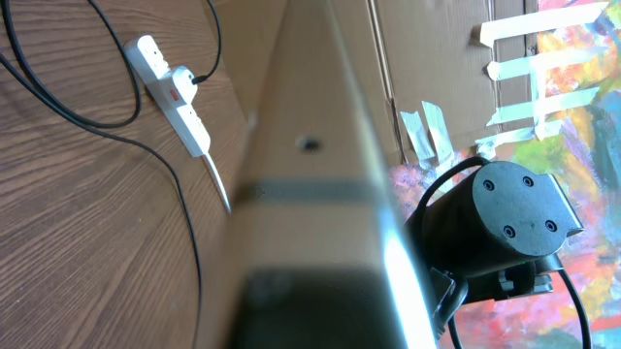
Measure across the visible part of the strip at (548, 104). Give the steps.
Physical size ≈ 31.2 cm
Opposite edges: (492, 117), (595, 95)
Size in the image = √((595 − 492)² + (117 − 95)²) = 105 px
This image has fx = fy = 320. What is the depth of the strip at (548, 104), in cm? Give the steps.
Depth = focal length × physical size ÷ size in the image = 320 × 31.2 ÷ 105 = 95.1 cm
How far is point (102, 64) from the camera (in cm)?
39.3
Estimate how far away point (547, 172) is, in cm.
106.1
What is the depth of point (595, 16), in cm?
87.4
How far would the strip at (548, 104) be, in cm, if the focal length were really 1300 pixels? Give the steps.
Depth = focal length × physical size ÷ size in the image = 1300 × 31.2 ÷ 105 = 386.3 cm
